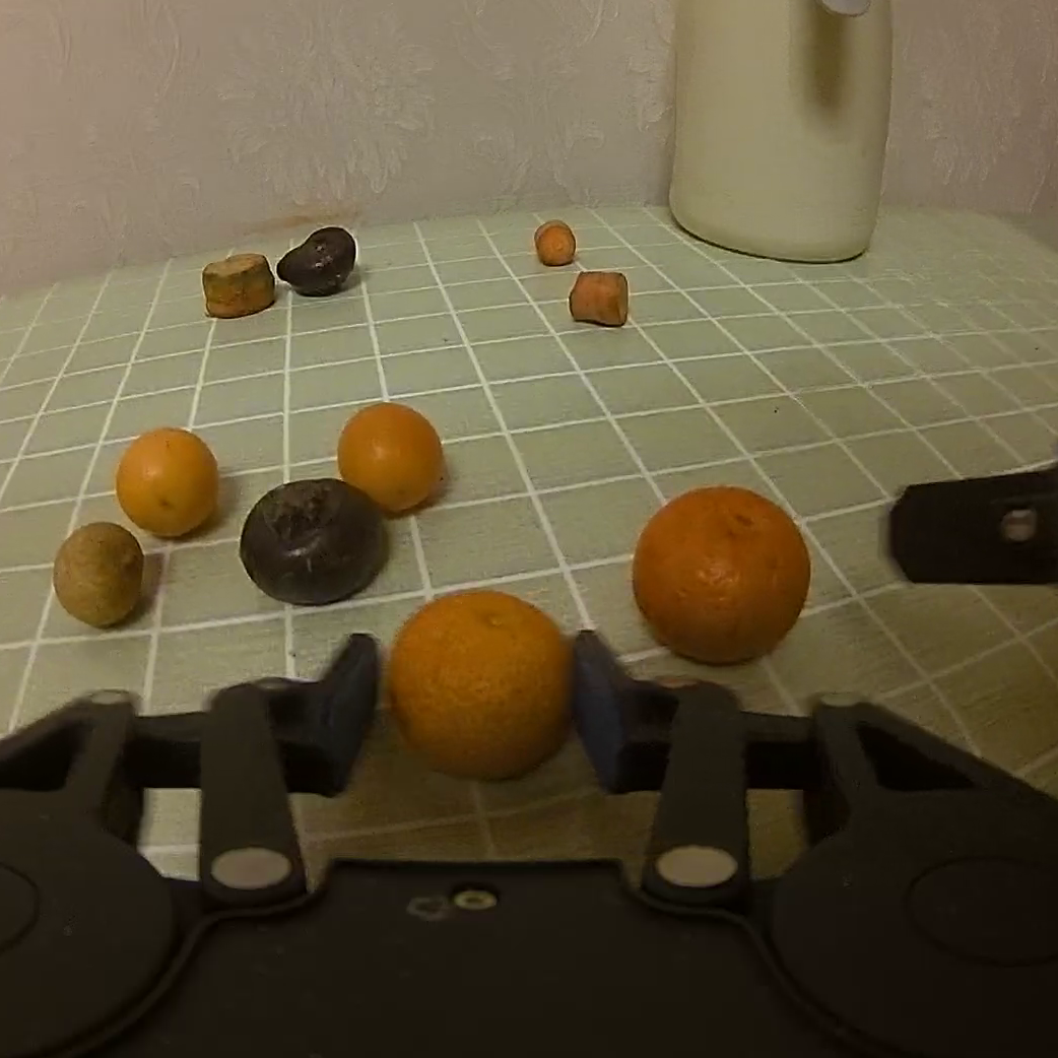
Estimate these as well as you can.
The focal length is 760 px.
Q1. If you pan a magnifier downward starting at the photo's top edge, which of the greenish chunk or the dark round fruit near (313,541) does it pass over first?
A) the greenish chunk
B) the dark round fruit
A1. A

Q2. Mirror the photo across its vertical centre line. From the dark round fruit near (313,541), which way is the brownish-green fruit near (98,574) now, right or left?
A) right
B) left
A2. A

Q3. As the camera sees it, on which side, right or left, is the greenish chunk free to be touched without a sideways swipe also catching the cream thermos jug?
A) right
B) left
A3. B

Q4. Would the right arm have the shorter reach to the greenish chunk, if arms stood at the photo's left and right edges?
A) no
B) yes
A4. A

Q5. Would the camera flash's light be weaker by the time it reached the brownish-green fruit near (98,574) than at the greenish chunk?
A) no
B) yes
A5. A

Q6. Pulled directly away from the camera, would the greenish chunk lead the way ahead of the brownish-green fruit near (98,574)?
A) no
B) yes
A6. B

